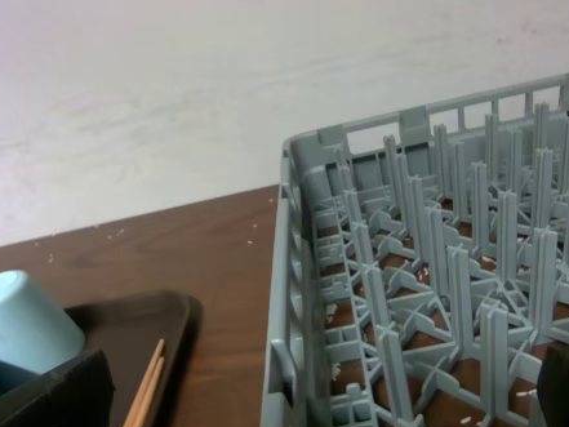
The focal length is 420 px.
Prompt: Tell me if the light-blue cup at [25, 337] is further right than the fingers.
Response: No

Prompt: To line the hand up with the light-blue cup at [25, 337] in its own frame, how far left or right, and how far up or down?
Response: Left: 9.8 inches, then down: 5.9 inches

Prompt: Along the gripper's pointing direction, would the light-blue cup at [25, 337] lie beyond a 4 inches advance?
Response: Yes

